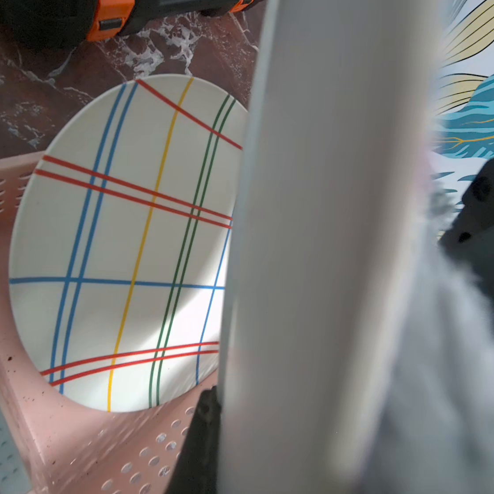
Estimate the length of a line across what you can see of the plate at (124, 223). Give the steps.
Real size ~ 21.7 cm
Opposite edges: (101, 409), (141, 79)
Apparent size = sqrt((141 - 101)**2 + (409 - 79)**2) = 332 px
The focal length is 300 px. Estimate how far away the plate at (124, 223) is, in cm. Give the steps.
Depth = focal length * real size / apparent size = 300 * 21.7 / 332 = 19.6 cm
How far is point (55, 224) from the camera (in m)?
0.17
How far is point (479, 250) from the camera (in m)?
0.08
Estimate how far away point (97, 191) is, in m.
0.19
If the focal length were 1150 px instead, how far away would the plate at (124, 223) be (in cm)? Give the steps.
Depth = focal length * real size / apparent size = 1150 * 21.7 / 332 = 75.2 cm
